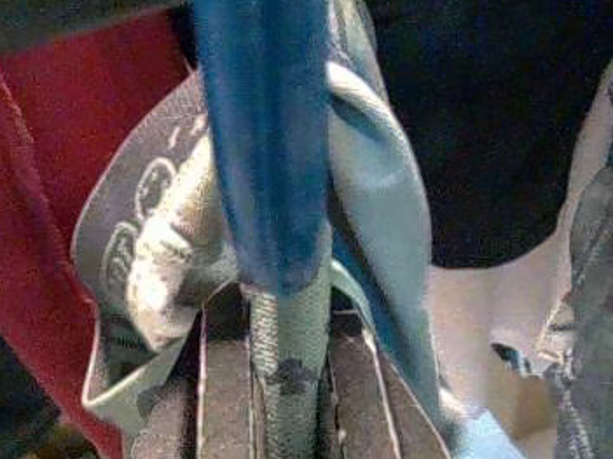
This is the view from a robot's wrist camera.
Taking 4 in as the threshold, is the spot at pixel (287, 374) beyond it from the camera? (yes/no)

no

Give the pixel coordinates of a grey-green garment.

(161, 253)

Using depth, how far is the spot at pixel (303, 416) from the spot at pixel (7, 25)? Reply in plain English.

Approximately 2.9 in.

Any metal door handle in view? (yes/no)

no

